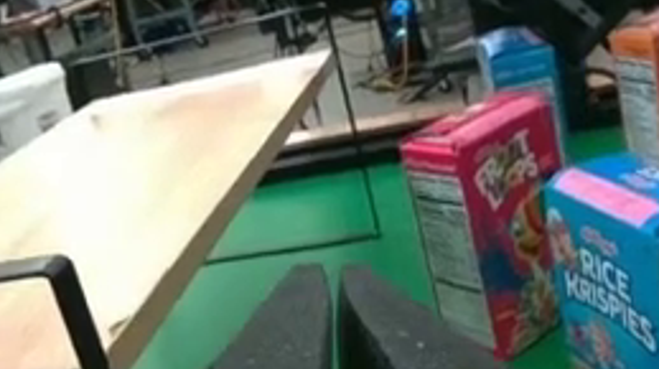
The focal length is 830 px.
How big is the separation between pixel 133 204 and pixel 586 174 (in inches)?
7.43

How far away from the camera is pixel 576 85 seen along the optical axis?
28.62 inches

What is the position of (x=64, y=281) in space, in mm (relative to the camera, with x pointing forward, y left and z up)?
(212, 70, -25)

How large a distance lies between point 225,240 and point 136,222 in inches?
14.46

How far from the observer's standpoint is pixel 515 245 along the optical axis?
43.3cm

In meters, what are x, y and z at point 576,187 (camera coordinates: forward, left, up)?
(0.329, -0.095, -0.001)

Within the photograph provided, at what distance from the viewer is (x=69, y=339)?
240mm

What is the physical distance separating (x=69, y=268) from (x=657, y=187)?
207 mm

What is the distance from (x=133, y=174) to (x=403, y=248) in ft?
0.834

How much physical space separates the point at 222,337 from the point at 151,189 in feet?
0.651

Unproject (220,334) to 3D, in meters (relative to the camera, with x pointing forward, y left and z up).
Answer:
(0.550, 0.074, -0.100)

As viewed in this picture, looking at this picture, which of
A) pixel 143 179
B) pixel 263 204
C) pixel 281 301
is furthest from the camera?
pixel 263 204

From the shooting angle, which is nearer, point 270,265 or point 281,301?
point 281,301

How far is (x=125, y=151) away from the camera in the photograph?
0.454 metres

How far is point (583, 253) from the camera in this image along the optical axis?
333 mm

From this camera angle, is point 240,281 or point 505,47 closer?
point 240,281

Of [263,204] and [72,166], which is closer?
[72,166]

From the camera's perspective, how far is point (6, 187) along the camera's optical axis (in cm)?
44.2

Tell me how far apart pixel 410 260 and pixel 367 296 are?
49.2 centimetres

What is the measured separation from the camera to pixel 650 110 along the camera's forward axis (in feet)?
1.769

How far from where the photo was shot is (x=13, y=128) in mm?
3760

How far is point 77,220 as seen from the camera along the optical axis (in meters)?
0.358

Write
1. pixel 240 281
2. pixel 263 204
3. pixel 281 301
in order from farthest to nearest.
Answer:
1. pixel 263 204
2. pixel 240 281
3. pixel 281 301
